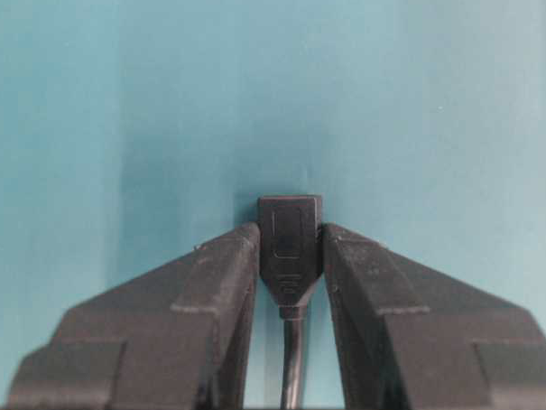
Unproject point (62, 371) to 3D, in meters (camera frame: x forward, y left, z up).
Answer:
(0.069, 0.026, -0.020)

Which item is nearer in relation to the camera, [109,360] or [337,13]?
[109,360]

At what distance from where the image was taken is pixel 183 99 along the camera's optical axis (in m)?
0.16

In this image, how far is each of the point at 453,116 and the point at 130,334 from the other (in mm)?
113

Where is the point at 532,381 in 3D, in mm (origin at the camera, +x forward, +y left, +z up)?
(67, -31, -21)

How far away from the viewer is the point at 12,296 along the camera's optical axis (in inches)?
6.52

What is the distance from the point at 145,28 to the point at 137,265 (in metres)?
0.07

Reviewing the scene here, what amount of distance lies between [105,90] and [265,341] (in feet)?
0.28

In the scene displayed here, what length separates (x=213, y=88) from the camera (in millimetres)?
158

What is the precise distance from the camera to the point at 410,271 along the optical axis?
10.4 cm

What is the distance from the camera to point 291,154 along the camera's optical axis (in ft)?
0.52

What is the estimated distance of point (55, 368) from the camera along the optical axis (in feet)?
0.23

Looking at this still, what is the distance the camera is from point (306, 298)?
0.547 feet

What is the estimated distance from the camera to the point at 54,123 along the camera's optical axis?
0.16 m

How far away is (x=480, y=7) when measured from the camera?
0.503ft

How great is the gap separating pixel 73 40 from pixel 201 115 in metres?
0.04

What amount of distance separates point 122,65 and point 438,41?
0.09 m

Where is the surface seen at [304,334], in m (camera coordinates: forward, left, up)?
(0.162, -0.009, -0.037)

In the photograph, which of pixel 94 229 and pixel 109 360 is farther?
pixel 94 229

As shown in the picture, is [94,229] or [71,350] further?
[94,229]
